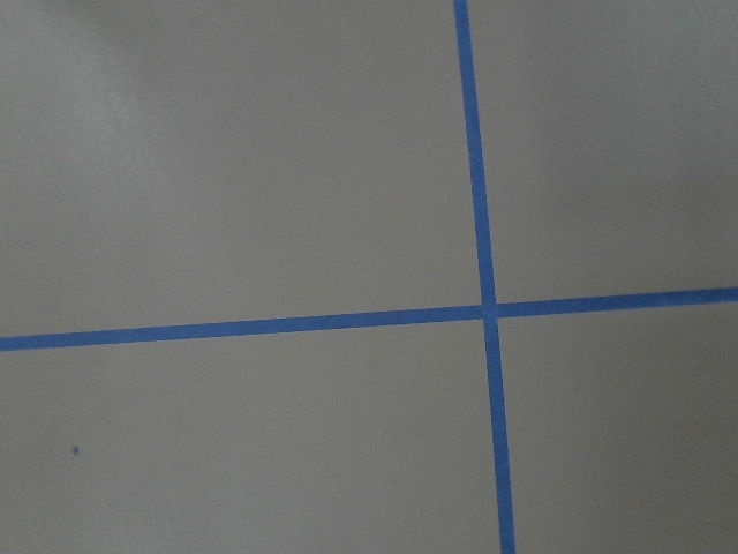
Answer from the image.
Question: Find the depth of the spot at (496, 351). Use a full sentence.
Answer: The spot at (496, 351) has a depth from the camera of 37.5 cm.

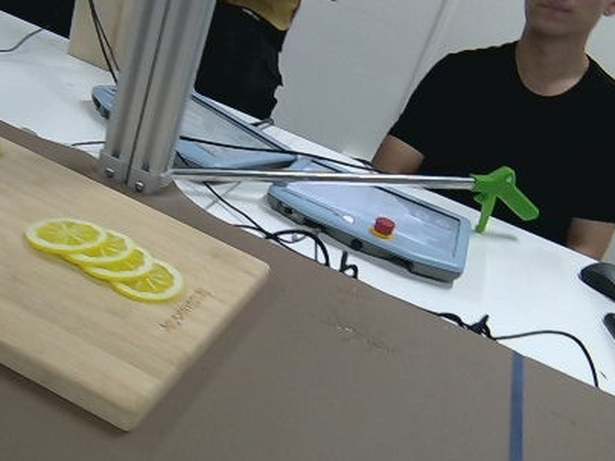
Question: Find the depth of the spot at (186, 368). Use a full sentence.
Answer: The spot at (186, 368) has a depth from the camera of 46.2 cm.

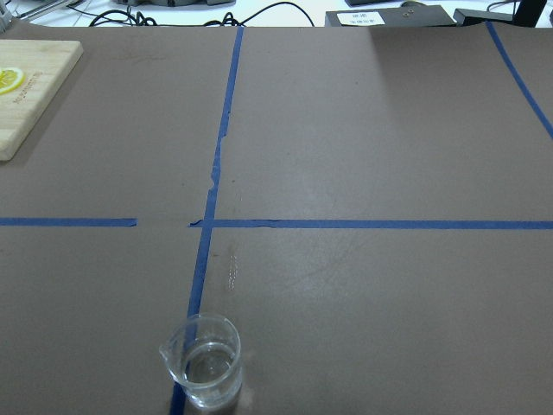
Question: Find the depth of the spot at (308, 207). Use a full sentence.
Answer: The spot at (308, 207) has a depth from the camera of 41.1 cm.

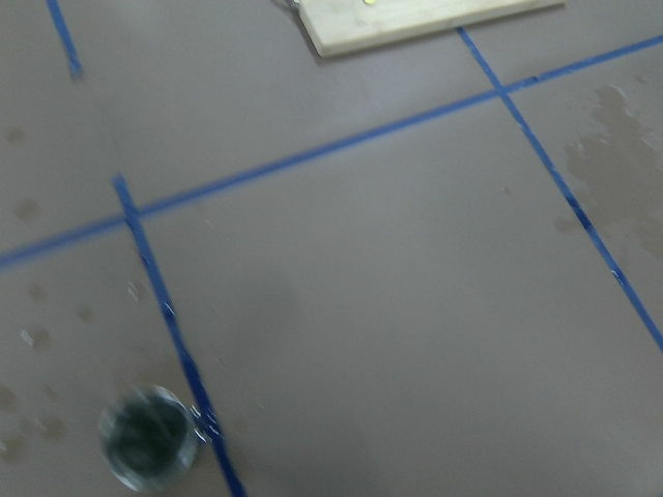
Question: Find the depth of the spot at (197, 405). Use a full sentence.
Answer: The spot at (197, 405) has a depth from the camera of 37.5 cm.

